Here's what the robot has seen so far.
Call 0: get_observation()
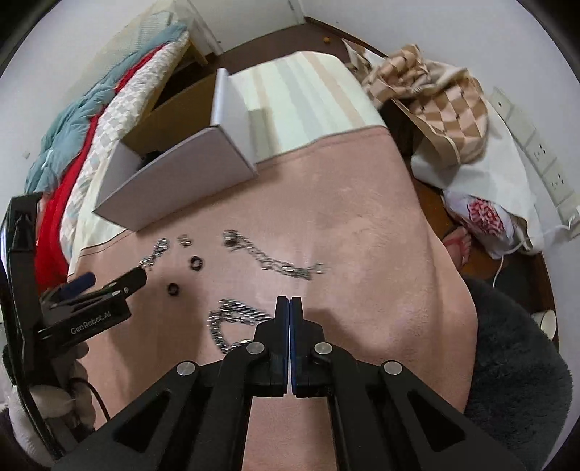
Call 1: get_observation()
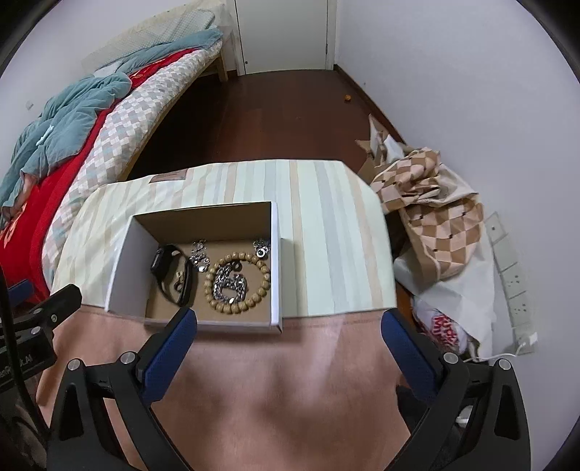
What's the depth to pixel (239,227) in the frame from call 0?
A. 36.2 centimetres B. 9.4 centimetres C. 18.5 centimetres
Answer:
C. 18.5 centimetres
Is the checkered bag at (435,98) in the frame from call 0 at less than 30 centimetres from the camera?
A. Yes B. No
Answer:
B. No
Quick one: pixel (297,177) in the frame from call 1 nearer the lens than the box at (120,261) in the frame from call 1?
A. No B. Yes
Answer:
A. No
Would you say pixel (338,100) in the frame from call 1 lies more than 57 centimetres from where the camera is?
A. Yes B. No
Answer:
A. Yes
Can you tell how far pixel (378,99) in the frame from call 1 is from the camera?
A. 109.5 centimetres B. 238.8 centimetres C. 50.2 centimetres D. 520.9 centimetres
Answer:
A. 109.5 centimetres
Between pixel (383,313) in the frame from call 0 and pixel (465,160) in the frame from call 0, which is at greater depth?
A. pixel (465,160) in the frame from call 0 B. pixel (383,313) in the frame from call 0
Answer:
A. pixel (465,160) in the frame from call 0
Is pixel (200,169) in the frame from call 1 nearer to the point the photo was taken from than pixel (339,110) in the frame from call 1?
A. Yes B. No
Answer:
A. Yes
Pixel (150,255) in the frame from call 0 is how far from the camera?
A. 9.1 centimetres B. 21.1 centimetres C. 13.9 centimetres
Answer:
B. 21.1 centimetres
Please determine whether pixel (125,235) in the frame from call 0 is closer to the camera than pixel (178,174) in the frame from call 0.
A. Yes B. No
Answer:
B. No
